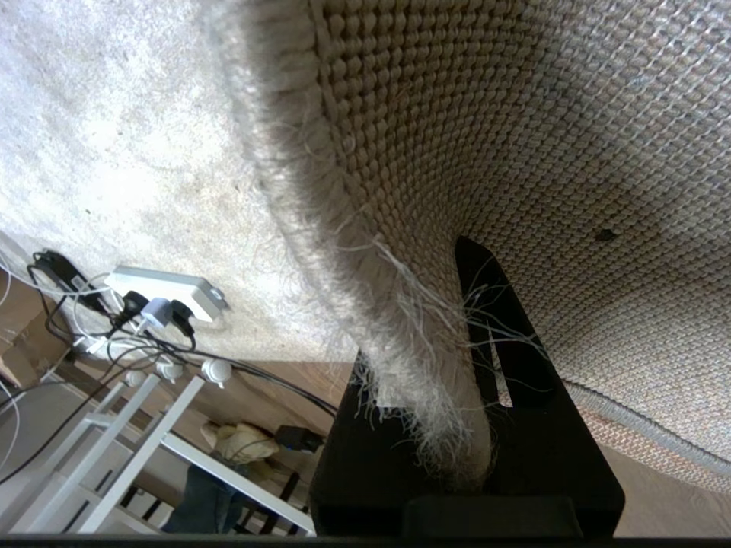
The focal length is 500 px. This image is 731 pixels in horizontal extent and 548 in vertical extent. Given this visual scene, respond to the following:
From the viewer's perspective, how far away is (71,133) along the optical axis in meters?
0.51

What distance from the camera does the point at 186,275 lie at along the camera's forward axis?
675mm

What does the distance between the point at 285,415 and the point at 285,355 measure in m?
0.36

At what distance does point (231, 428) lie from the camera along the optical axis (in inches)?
53.44

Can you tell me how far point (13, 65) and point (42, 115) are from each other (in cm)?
5.6

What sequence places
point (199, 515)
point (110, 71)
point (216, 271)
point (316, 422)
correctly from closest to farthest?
point (110, 71) < point (216, 271) < point (316, 422) < point (199, 515)

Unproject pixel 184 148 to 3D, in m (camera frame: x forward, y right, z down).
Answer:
(0.448, -0.159, -0.110)

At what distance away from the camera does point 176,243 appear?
2.010ft

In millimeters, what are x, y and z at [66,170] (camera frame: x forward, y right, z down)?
(585, -339, -117)

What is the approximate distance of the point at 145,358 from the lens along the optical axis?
3.505ft

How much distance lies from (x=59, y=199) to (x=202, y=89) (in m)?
0.40

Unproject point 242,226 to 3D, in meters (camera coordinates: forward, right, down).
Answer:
(0.508, -0.123, -0.048)

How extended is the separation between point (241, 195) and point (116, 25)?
15.9 cm

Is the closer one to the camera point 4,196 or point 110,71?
point 110,71

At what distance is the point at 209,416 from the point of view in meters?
1.49

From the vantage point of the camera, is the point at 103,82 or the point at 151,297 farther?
the point at 151,297

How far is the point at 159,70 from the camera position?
38.2cm

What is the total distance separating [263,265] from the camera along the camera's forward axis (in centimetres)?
55.5

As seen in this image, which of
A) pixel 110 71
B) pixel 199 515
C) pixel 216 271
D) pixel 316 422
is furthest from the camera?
pixel 199 515

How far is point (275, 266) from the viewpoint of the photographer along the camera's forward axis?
0.55 metres

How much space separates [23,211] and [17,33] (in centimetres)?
41.0

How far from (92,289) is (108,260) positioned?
0.15m

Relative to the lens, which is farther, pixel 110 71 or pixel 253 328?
pixel 253 328
